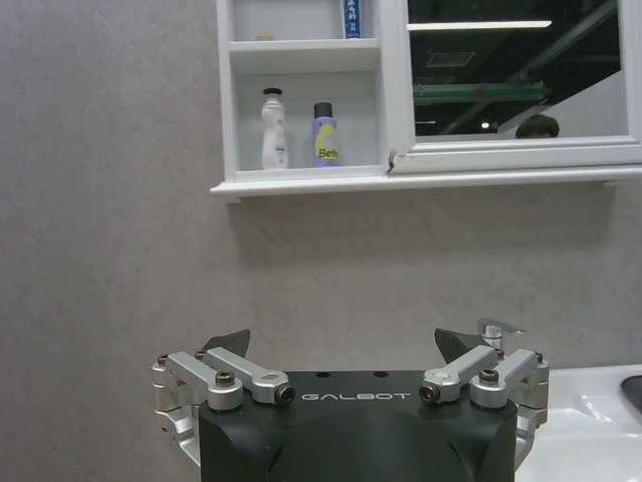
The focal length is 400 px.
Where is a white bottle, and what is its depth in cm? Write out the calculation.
Pixel: (273, 128)
Endpoints: (273, 87), (275, 168)
Size in the image = sqrt((275 - 273)^2 + (168 - 87)^2) = 81 px
Actual size: about 4.6 cm
Distance = focal length * actual size / size in the image = 400 * 4.6 / 81 = 22.7 cm
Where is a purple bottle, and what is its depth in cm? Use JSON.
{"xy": [323, 136], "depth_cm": 22.8}
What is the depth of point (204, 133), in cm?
24.5
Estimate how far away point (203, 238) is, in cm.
24.5
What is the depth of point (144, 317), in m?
0.244
